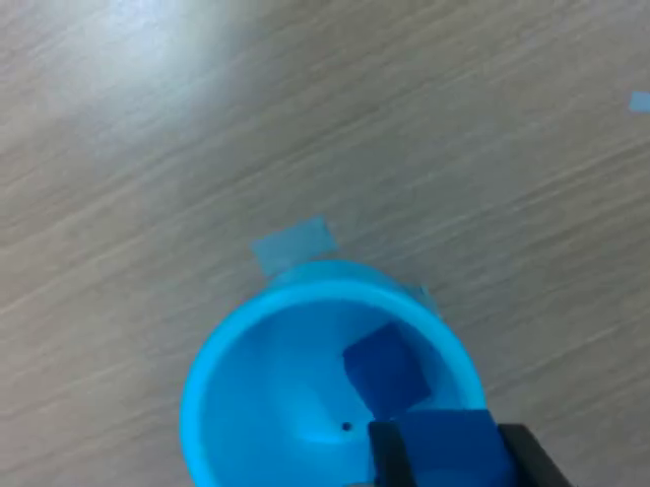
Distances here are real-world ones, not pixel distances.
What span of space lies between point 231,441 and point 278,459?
0.102 feet

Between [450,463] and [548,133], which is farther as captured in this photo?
[548,133]

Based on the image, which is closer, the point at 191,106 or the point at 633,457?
the point at 191,106

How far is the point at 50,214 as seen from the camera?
0.870ft

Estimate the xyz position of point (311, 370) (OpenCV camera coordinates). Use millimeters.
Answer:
(-6, 55, 272)

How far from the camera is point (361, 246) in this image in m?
0.266

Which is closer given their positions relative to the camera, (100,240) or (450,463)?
(450,463)

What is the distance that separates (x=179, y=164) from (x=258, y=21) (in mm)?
66

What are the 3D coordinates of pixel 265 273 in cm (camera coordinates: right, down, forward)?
(-2.5, 1.2, 26.9)

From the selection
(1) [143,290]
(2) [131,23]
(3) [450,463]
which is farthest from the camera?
(1) [143,290]

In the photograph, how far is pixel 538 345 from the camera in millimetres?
274

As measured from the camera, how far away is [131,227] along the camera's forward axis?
26.6 cm

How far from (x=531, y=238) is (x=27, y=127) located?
0.215m

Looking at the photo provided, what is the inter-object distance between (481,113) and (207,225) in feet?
0.405

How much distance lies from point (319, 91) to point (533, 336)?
0.140 m

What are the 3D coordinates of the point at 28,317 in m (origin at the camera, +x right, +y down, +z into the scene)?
(-0.129, 0.031, 0.274)

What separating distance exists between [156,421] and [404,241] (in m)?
0.138

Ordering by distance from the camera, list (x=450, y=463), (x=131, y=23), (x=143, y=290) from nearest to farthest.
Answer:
(x=450, y=463), (x=131, y=23), (x=143, y=290)

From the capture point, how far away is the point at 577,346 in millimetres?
274

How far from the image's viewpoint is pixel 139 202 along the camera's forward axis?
0.865 feet

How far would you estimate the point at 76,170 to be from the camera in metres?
0.261

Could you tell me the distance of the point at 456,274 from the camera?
268 millimetres

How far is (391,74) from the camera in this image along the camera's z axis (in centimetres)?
25.2
